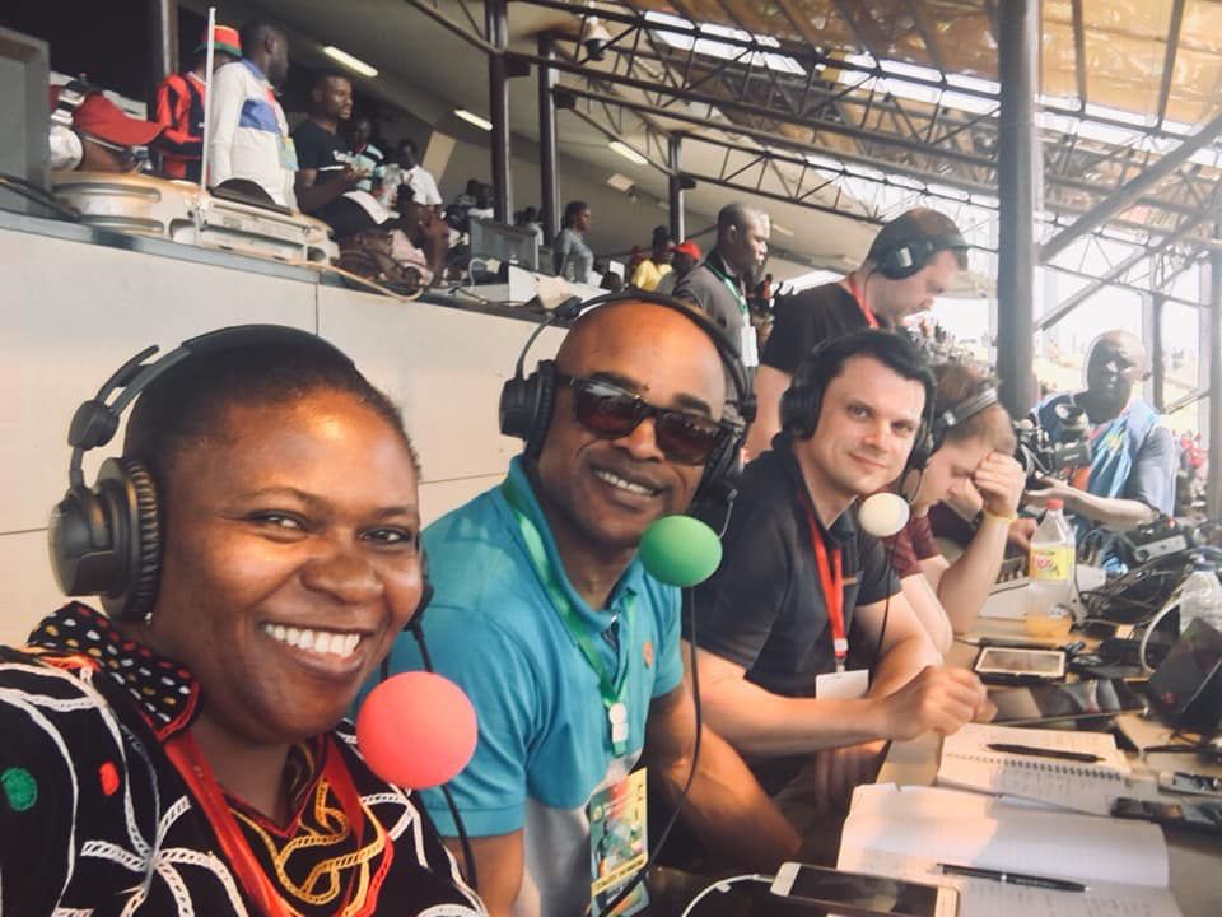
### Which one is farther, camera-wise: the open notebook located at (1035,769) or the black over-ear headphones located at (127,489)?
The open notebook

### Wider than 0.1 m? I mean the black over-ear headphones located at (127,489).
Yes

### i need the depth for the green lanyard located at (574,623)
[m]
1.097 m

